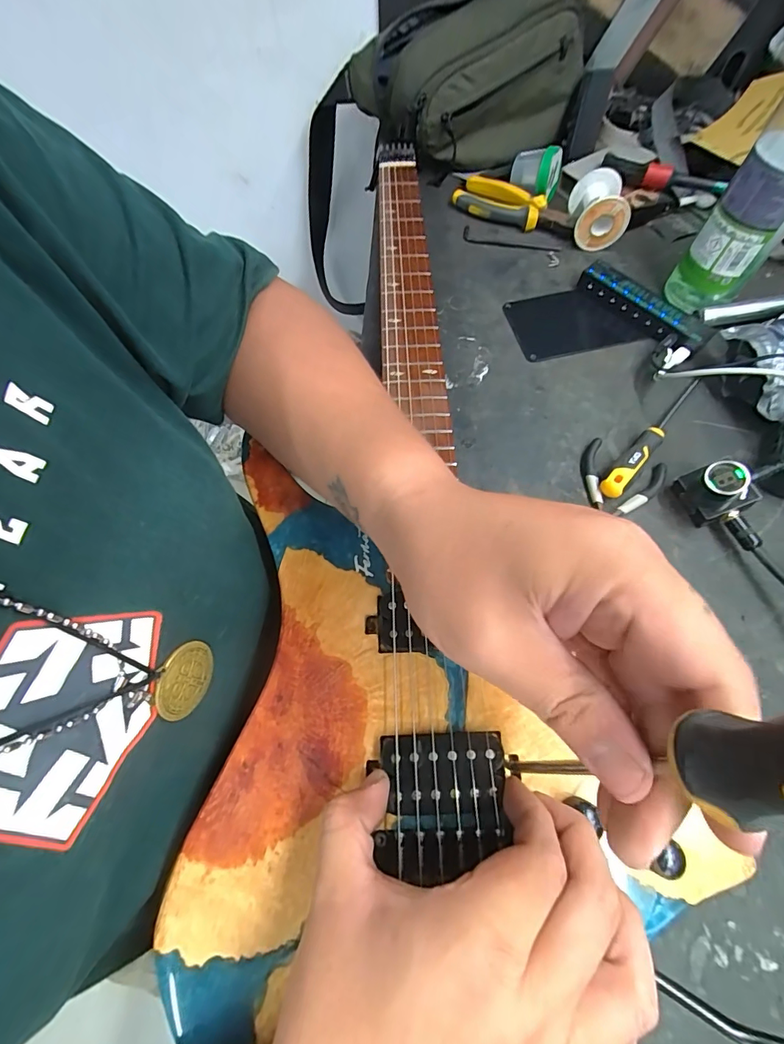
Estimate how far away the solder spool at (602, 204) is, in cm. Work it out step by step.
Opposite edges: (599, 167), (599, 251)
True span parallel to the image plane ≈ 9.3 cm
Apparent span = 251 - 167 = 84 px
Focal length ≈ 420 px
Depth = focal length * true span / apparent span = 420 * 9.3 / 84 = 46.5 cm
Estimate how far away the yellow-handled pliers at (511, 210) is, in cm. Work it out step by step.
Opposite edges: (452, 193), (572, 227)
True span parallel to the image plane ≈ 14.7 cm
Apparent span = sqrt((572 - 452)^2 + (227 - 193)^2) = 125 px
Depth = focal length * true span / apparent span = 420 * 14.7 / 125 = 49.4 cm
